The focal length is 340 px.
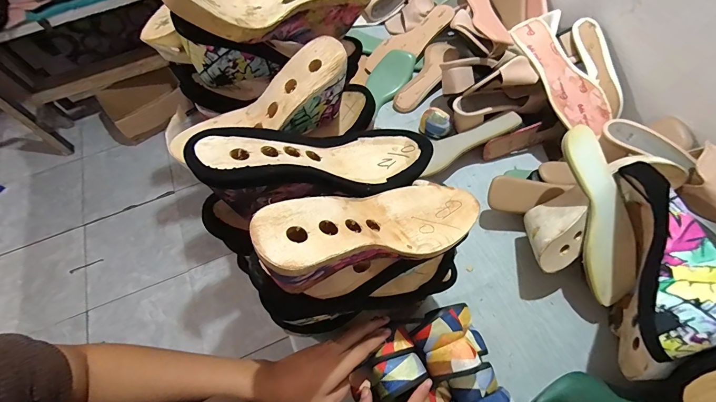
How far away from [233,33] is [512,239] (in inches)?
19.86

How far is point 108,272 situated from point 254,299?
0.603m

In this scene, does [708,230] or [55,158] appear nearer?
[708,230]

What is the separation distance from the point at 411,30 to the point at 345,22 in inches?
15.46

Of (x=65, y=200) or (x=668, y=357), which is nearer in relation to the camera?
(x=668, y=357)

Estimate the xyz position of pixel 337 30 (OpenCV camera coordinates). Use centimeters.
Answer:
(-2.8, -22.7, 45.4)

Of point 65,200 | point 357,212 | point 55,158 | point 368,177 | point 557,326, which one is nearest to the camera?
point 357,212

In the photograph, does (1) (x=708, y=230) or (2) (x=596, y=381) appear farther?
(1) (x=708, y=230)

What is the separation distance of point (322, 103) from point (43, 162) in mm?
1910

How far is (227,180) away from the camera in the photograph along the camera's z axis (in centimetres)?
27.6

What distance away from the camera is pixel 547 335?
49.3 cm

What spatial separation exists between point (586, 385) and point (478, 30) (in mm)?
609

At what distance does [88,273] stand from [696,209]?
69.40 inches

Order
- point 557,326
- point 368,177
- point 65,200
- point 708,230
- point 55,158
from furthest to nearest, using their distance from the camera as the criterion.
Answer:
point 55,158, point 65,200, point 708,230, point 557,326, point 368,177

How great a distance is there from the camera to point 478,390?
16.78 inches

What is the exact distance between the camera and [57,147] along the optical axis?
1599 millimetres

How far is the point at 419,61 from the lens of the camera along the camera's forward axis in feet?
2.480

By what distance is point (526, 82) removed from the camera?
0.576 meters

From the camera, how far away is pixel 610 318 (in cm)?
49.5

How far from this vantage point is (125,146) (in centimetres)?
160.8

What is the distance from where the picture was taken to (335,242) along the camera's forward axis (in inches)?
10.23

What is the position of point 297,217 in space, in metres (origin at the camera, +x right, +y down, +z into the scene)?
(-0.046, 0.013, 0.261)

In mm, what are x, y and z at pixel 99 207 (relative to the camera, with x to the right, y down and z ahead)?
(-1093, 26, 1445)
